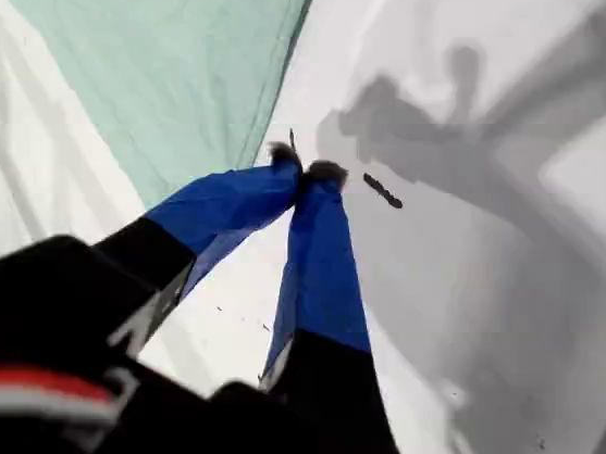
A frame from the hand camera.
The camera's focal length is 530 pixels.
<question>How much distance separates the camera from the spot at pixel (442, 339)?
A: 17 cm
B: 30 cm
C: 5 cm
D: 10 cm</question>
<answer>A</answer>
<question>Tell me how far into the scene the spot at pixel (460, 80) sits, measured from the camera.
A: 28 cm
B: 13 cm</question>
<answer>B</answer>
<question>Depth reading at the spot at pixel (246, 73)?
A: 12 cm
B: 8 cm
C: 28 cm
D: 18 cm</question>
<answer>D</answer>
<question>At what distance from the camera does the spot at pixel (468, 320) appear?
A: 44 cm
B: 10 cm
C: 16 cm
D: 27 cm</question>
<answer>C</answer>
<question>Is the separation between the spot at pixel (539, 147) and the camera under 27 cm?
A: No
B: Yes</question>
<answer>B</answer>
